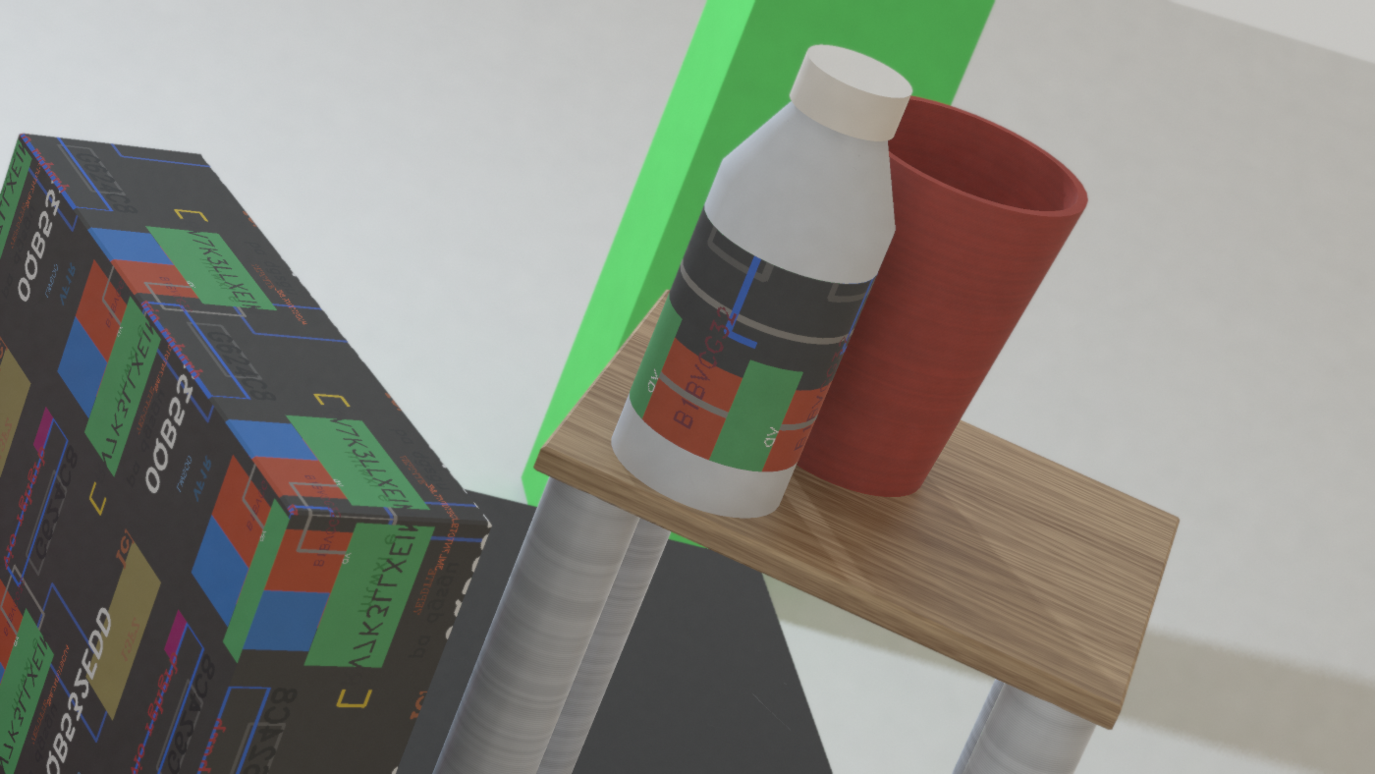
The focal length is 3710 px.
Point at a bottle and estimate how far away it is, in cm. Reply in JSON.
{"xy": [768, 294], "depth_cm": 98.4}
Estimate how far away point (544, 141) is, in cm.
450.5
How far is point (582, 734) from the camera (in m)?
1.178
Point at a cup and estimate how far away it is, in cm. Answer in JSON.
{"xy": [940, 294], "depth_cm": 102.4}
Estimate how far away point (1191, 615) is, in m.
3.952
